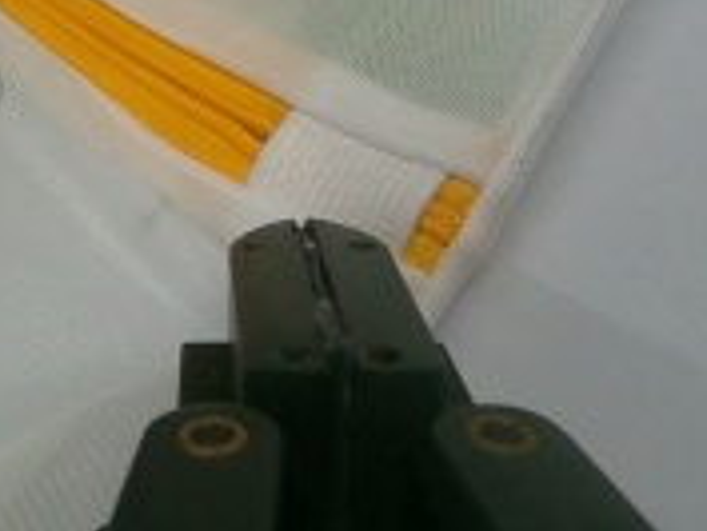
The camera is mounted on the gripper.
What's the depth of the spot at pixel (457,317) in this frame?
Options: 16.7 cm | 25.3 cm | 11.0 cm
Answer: 11.0 cm
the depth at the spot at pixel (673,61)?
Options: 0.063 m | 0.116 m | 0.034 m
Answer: 0.116 m
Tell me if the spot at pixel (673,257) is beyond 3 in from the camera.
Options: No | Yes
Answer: Yes
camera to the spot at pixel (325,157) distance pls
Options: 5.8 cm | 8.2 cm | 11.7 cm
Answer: 11.7 cm
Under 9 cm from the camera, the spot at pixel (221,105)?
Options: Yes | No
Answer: No
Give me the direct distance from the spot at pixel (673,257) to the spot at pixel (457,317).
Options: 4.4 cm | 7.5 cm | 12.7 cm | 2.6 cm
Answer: 2.6 cm
